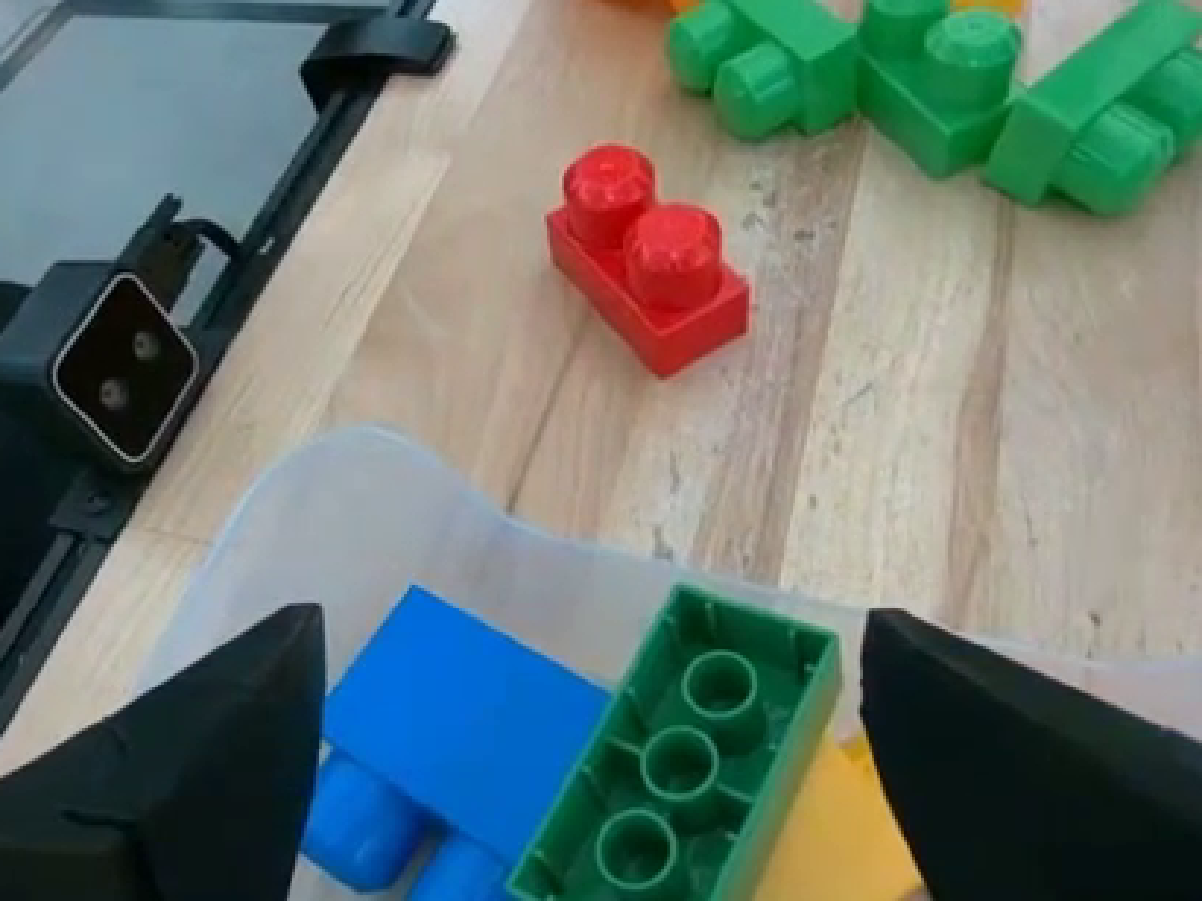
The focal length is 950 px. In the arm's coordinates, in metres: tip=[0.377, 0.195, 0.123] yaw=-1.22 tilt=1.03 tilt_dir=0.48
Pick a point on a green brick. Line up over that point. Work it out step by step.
Green brick: pixel (761, 51)
Spot straight below the gripper: (644, 797)
Offset right in the image ≈ 0.056 m
Offset up in the image ≈ 0.241 m
Image right, in the arm's axes = (cos(yaw), sin(yaw)) = (cos(-1.22), sin(-1.22)) = (0.344, -0.939)
Image up, in the arm's axes = (-sin(yaw), cos(yaw)) = (0.939, 0.344)
Move = offset right × image right + offset up × image up = 0.056 × (0.344, -0.939) + 0.241 × (0.939, 0.344) = (0.246, 0.030) m
Goal = tip + move = (0.377, 0.195) + (0.246, 0.030) = (0.623, 0.225) m
Length of the move = √(0.246² + 0.030²) = 0.248 m
Lined up before the move (within 0.02 m)? 0.248 ≥ 0.02, so no
